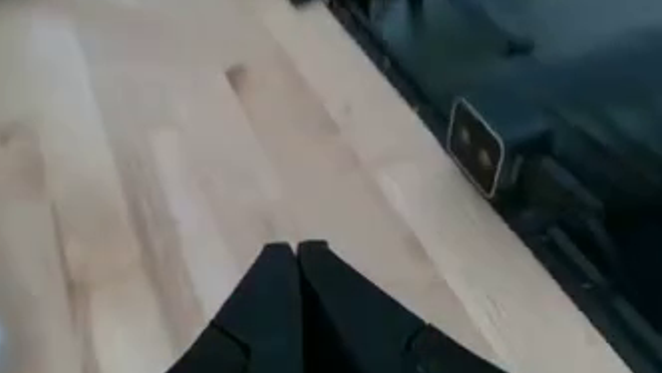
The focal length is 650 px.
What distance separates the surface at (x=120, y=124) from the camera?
43.6 cm
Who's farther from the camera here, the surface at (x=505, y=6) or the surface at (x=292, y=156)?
The surface at (x=505, y=6)
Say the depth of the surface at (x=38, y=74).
48.2 cm
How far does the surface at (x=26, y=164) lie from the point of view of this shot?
42.0 cm
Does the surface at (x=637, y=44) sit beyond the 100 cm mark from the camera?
No
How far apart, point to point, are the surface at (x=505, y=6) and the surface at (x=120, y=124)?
133.1 cm
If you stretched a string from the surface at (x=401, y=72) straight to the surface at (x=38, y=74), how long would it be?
28.2 cm
